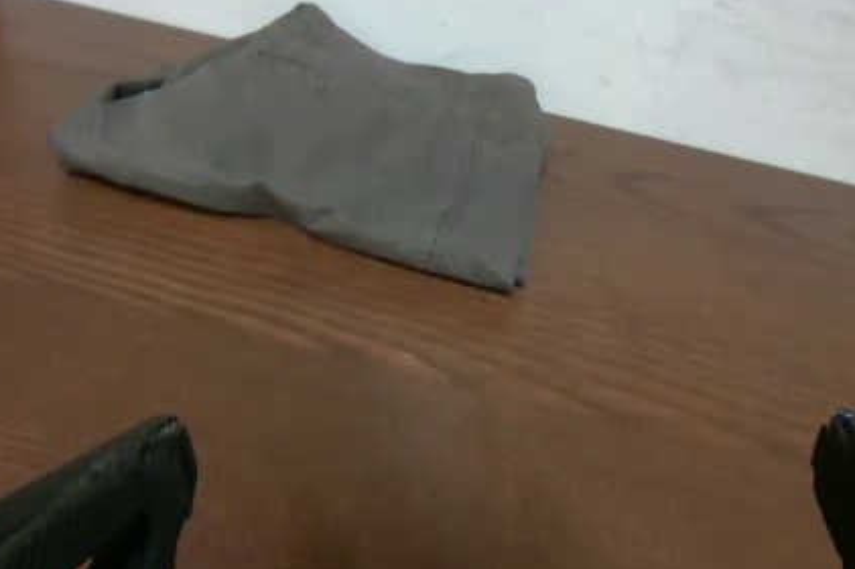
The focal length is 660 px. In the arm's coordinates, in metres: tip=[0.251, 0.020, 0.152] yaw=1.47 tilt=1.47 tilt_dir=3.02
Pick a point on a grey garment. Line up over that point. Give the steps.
Grey garment: at (323, 135)
Spot straight below the gripper: below the picture
Offset right in the picture ≈ -0.089 m
Offset up in the picture ≈ 0.314 m
Picture right, in the arm's axes = (cos(yaw), sin(yaw)) = (cos(1.47), sin(1.47)) = (0.101, 0.995)
Picture up, in the arm's axes = (-sin(yaw), cos(yaw)) = (-0.995, 0.101)
Move = offset right × picture right + offset up × picture up = -0.089 × (0.101, 0.995) + 0.314 × (-0.995, 0.101) = (-0.321, -0.057) m
Goal = tip + move = (0.251, 0.020) + (-0.321, -0.057) = (-0.070, -0.037) m
Distance to move = √((-0.321)² + (-0.057)²) = 0.326 m
Lined up before the move (within 0.02 m)? 0.326 ≥ 0.02, so no
